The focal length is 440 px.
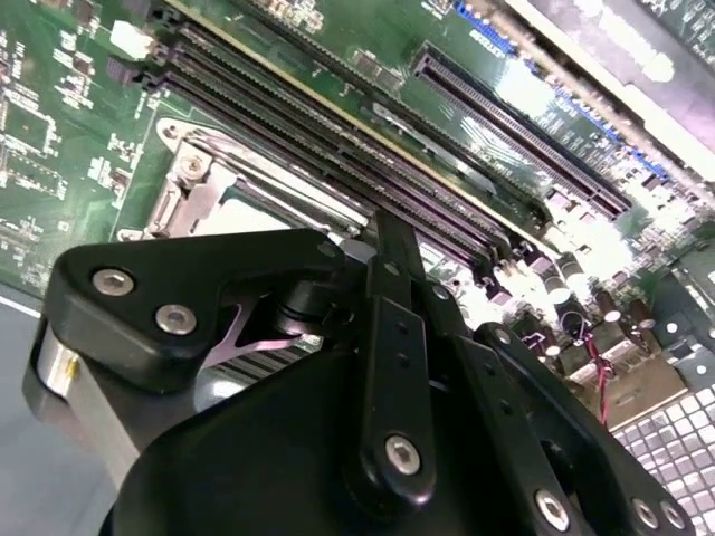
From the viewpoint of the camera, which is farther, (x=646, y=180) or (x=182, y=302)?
(x=646, y=180)

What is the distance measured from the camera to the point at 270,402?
71mm

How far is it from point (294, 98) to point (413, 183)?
0.169ft

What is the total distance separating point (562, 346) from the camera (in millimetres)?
210

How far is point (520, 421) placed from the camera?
8.3cm

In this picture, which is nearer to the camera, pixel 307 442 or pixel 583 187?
pixel 307 442

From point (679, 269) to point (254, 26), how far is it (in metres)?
0.180

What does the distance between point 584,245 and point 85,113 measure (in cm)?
19.4

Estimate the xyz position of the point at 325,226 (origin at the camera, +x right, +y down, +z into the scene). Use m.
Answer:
(-0.012, -0.015, 0.172)

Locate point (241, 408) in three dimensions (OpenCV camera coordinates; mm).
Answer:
(-18, 22, 68)

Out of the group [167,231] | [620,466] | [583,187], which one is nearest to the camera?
[620,466]

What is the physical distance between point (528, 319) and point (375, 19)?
0.138 m

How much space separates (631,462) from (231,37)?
0.132 m

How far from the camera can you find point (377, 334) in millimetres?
88

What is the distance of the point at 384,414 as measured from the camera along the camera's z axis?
69mm

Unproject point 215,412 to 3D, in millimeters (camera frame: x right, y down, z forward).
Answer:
(-21, 22, 66)

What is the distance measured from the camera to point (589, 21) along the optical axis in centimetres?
6.8

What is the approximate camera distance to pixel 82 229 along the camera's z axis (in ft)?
0.614

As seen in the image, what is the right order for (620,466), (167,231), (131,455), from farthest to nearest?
(167,231), (620,466), (131,455)

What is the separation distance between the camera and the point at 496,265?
0.551 feet

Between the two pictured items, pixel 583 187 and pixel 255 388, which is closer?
pixel 255 388

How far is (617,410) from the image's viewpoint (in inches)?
7.46

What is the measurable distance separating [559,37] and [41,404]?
11.2 centimetres
